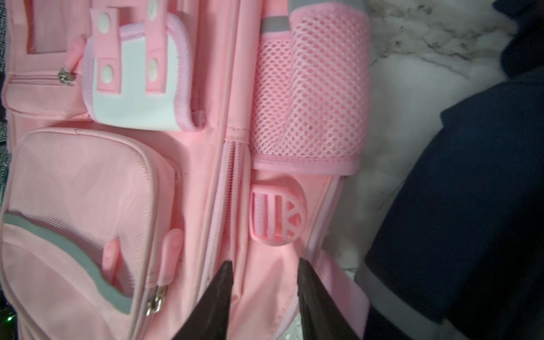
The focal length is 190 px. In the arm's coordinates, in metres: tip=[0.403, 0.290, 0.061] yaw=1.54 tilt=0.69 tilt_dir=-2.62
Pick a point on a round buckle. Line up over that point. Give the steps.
Round buckle: at (278, 216)
Where the gripper would land: (278, 263)
Offset right in the picture ≈ 0.001 m
Offset up in the picture ≈ 0.025 m
Picture right, in the arm's axes = (cos(yaw), sin(yaw)) = (cos(1.54), sin(1.54)) = (0.031, 1.000)
Picture up, in the arm's axes = (-sin(yaw), cos(yaw)) = (-1.000, 0.031)
Move = offset right × picture right + offset up × picture up = 0.001 × (0.031, 1.000) + 0.025 × (-1.000, 0.031) = (-0.025, 0.002) m
New position = tip + move = (0.403, 0.290) + (-0.025, 0.002) = (0.378, 0.292) m
Distance to move = √((-0.025)² + 0.002²) = 0.025 m
Lined up before moving (within 0.02 m)? 0.025 ≥ 0.02, so no
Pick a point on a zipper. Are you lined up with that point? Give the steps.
Zipper: at (228, 176)
Where the gripper would land: (278, 263)
Offset right in the picture ≈ -0.022 m
Offset up in the picture ≈ 0.046 m
Picture right, in the arm's axes = (cos(yaw), sin(yaw)) = (cos(1.54), sin(1.54)) = (0.031, 1.000)
Picture up, in the arm's axes = (-sin(yaw), cos(yaw)) = (-1.000, 0.031)
Move = offset right × picture right + offset up × picture up = -0.022 × (0.031, 1.000) + 0.046 × (-1.000, 0.031) = (-0.047, -0.021) m
New position = tip + move = (0.403, 0.290) + (-0.047, -0.021) = (0.356, 0.269) m
Distance to move = √((-0.047)² + (-0.021)²) = 0.051 m
Lined up (within 0.02 m)? 0.051 ≥ 0.02, so no
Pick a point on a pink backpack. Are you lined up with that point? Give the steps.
Pink backpack: at (88, 182)
Where the gripper would land: (278, 263)
Offset right in the picture ≈ -0.139 m
Offset up in the picture ≈ 0.044 m
Picture right, in the arm's axes = (cos(yaw), sin(yaw)) = (cos(1.54), sin(1.54)) = (0.031, 1.000)
Picture up, in the arm's axes = (-sin(yaw), cos(yaw)) = (-1.000, 0.031)
Move = offset right × picture right + offset up × picture up = -0.139 × (0.031, 1.000) + 0.044 × (-1.000, 0.031) = (-0.048, -0.138) m
New position = tip + move = (0.403, 0.290) + (-0.048, -0.138) = (0.355, 0.152) m
Distance to move = √((-0.048)² + (-0.138)²) = 0.146 m
Lined up (within 0.02 m)? 0.146 ≥ 0.02, so no
